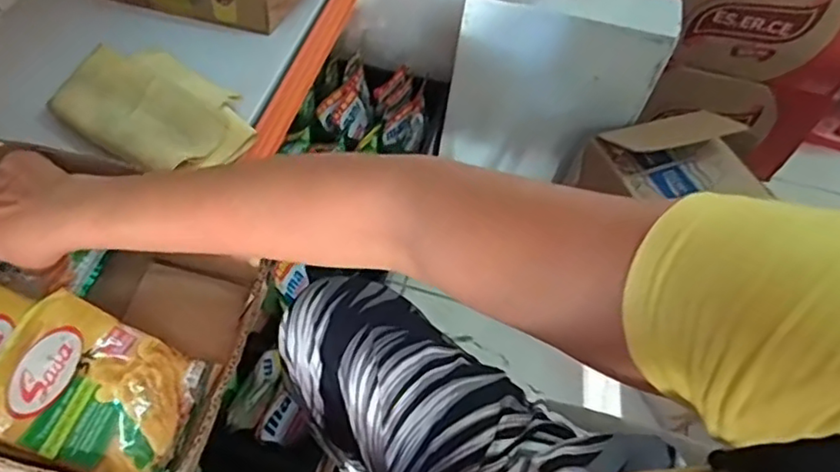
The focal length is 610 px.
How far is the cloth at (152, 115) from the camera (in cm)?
58.5
